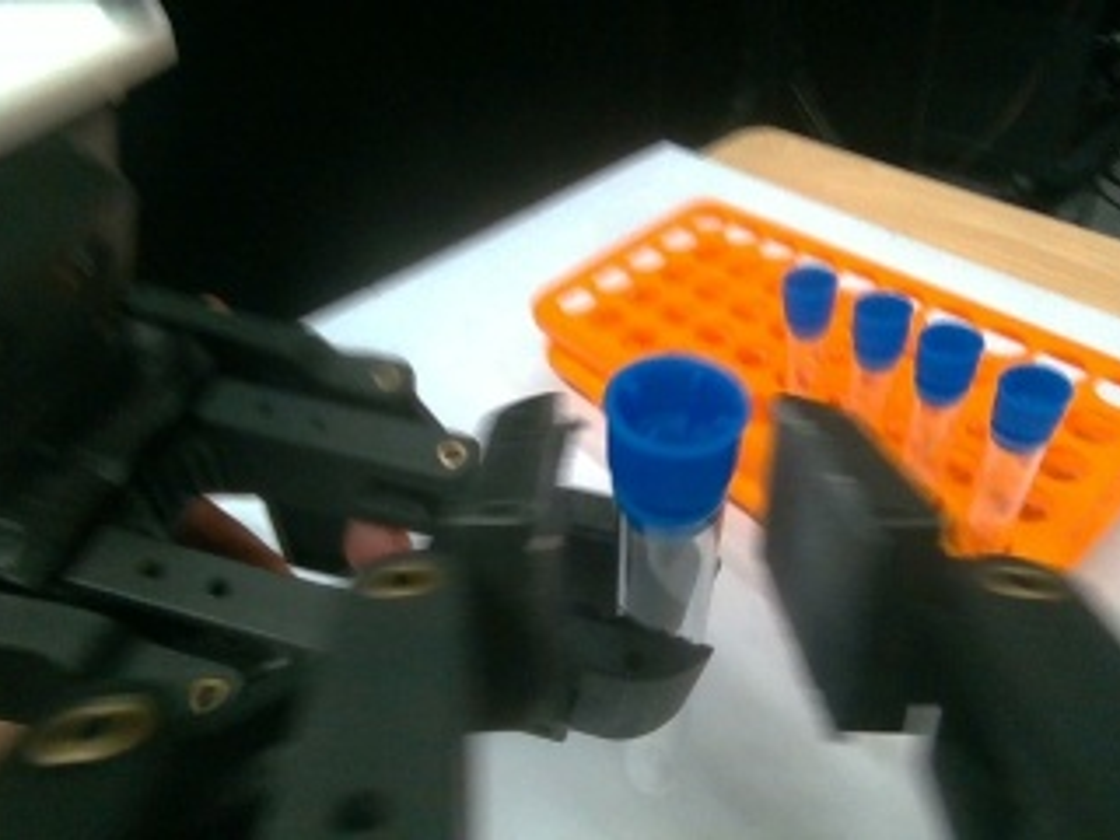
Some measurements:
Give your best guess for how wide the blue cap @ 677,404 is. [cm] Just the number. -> 1.1
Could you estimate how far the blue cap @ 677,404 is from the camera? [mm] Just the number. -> 73
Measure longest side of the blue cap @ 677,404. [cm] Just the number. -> 1.6
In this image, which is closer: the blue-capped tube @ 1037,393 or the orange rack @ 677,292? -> blue-capped tube
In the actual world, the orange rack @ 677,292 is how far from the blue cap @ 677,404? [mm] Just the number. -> 287
